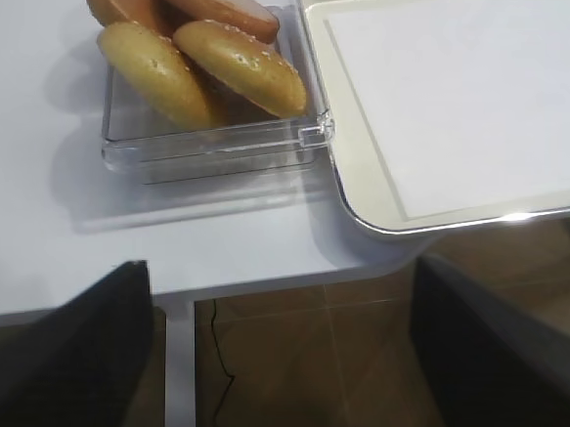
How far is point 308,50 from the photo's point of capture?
1.077ft

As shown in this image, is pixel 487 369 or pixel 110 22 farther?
pixel 110 22

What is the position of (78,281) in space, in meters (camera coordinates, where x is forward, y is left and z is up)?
(0.281, 0.121, -0.040)

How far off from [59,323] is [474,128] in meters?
0.310

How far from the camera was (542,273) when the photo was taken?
4.023 ft

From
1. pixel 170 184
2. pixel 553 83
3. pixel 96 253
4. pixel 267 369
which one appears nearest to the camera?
pixel 96 253

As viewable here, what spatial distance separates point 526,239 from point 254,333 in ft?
2.461

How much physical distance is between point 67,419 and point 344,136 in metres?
0.279

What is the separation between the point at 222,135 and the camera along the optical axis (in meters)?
0.273

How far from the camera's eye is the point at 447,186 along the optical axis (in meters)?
0.307

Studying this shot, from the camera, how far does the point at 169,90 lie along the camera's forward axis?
0.255 meters

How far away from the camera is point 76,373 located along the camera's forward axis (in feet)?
0.269

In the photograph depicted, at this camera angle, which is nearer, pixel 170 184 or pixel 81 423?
pixel 81 423

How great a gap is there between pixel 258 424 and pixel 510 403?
3.443 ft

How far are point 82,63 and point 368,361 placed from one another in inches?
36.25

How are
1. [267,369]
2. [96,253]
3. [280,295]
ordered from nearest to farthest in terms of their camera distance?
[96,253]
[267,369]
[280,295]

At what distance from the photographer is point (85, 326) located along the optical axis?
86 mm

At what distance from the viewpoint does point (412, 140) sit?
32.8 cm

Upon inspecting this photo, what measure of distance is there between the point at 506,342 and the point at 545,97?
32.4cm

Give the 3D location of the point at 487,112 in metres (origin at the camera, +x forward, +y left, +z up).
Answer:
(0.340, -0.142, 0.071)

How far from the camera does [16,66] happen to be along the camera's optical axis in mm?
383

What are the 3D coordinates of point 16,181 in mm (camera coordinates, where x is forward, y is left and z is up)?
(322, 181, 22)

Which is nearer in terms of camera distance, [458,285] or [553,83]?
[458,285]
